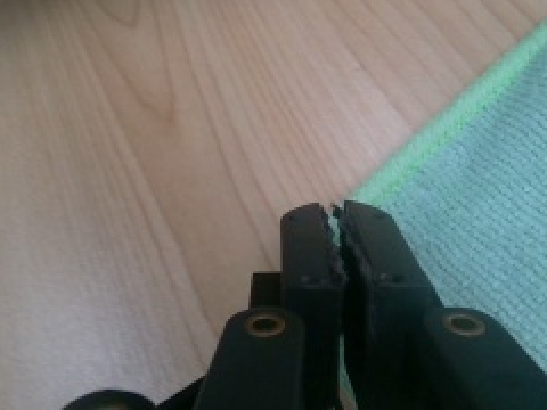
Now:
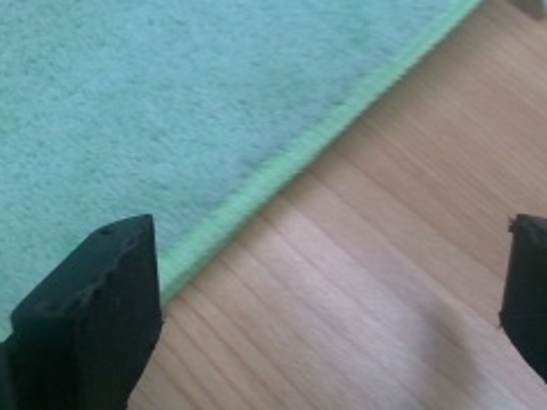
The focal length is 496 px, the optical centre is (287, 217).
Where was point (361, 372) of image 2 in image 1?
out of view
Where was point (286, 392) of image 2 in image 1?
out of view
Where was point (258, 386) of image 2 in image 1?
out of view
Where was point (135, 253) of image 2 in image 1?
on the gripper
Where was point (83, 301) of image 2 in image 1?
on the gripper
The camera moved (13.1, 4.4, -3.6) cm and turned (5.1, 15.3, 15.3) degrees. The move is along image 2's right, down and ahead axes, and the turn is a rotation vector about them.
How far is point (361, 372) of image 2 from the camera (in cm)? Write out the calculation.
In image 1: out of view, so can't triangulate
Depth ≈ 12.0 cm
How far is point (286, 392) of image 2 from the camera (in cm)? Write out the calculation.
In image 1: out of view, so can't triangulate
Depth ≈ 11.8 cm
